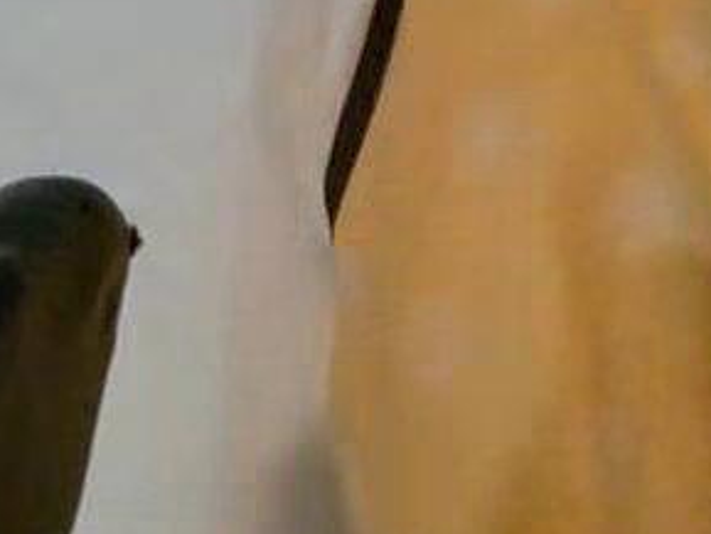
<question>What's the camera's distance to point (407, 225)?</question>
<answer>5.2 inches.</answer>
<question>Find which of point (70, 397) and point (158, 40) lies farther from the camera.</question>
<answer>Point (158, 40).</answer>
<question>What's the camera depth reading for point (643, 20)?</question>
<answer>5.7 inches.</answer>
<question>what's the gap in depth from point (52, 434) to point (677, 35)</question>
<answer>2.5 inches.</answer>
<question>So how far away from us is point (650, 72) in this picture?</question>
<answer>5.5 inches.</answer>
